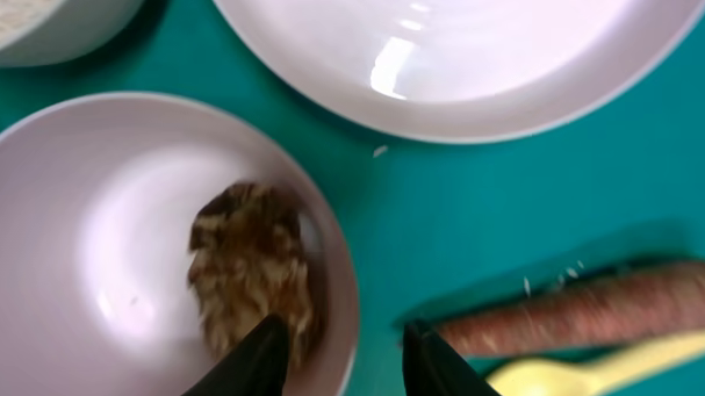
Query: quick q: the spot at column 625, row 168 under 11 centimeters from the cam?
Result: no
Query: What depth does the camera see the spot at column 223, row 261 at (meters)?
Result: 0.125 meters
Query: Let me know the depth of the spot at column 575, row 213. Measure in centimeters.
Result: 15.1 centimeters
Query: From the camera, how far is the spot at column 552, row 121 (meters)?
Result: 0.126 meters
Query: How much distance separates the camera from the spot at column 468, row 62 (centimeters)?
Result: 14.0 centimeters
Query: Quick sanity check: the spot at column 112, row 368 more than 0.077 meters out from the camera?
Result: yes
